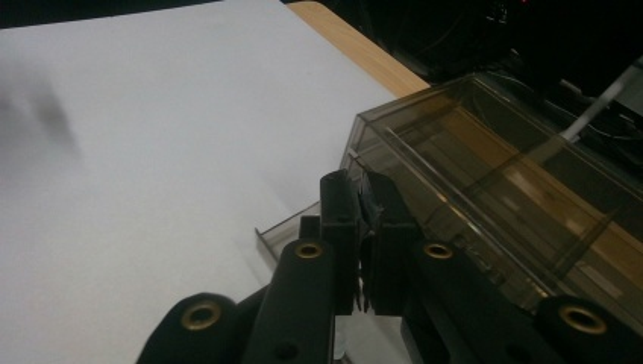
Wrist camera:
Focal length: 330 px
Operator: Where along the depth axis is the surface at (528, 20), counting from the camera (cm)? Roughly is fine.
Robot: 142
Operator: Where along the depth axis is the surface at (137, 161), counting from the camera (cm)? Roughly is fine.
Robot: 30
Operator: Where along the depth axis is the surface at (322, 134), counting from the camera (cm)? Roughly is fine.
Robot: 36
